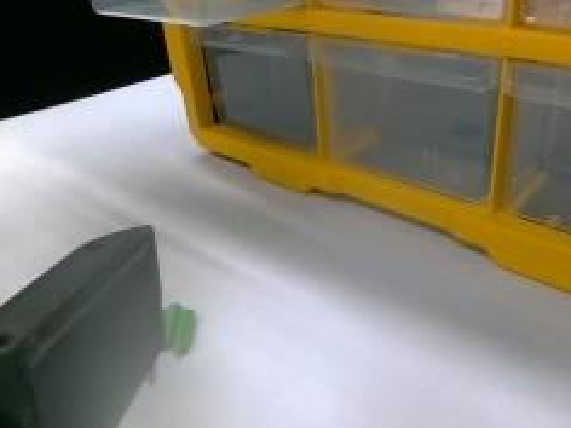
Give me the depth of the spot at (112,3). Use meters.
0.286 m
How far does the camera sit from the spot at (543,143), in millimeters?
236 mm
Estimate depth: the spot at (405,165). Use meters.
0.304 m
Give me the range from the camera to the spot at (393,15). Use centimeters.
26.7 cm
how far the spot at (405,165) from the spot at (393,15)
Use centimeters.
8.4 cm
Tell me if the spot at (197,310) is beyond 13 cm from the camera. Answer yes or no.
yes
